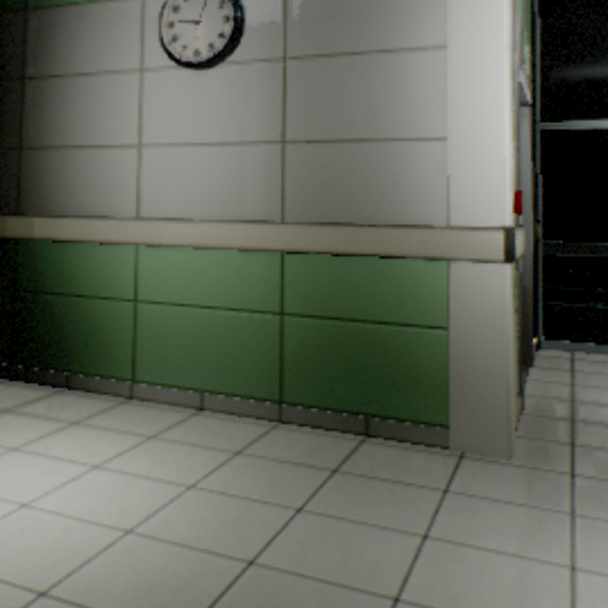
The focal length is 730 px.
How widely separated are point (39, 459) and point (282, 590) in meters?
1.57

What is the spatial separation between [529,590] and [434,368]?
1.49 m

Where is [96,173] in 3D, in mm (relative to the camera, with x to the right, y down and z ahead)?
(-1392, -874, 4646)

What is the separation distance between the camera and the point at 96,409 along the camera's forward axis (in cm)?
446

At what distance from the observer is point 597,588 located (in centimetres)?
278

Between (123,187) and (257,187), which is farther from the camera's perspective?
(123,187)

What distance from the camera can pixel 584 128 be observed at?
22.0ft

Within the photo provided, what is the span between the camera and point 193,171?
4410 millimetres

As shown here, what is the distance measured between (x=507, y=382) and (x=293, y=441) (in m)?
1.13

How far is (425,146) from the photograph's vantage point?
13.0 feet

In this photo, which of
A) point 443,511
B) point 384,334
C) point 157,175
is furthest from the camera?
point 157,175

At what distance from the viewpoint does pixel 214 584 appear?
260cm

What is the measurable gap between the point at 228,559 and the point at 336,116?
7.83ft

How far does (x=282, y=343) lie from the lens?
436 centimetres

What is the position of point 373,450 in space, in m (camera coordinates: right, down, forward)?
(0.32, 0.70, 4.03)

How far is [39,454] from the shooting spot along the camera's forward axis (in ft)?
12.0

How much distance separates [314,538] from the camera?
2.98m

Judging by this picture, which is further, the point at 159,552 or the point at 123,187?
the point at 123,187

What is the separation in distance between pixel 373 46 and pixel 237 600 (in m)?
2.83

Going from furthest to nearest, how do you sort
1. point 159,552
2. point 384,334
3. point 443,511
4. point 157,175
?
point 157,175 → point 384,334 → point 443,511 → point 159,552

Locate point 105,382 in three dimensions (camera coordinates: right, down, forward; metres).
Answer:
(-1.30, 0.47, 4.77)

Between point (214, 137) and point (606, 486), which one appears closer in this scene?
point (606, 486)

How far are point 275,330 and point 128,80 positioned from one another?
6.12 ft
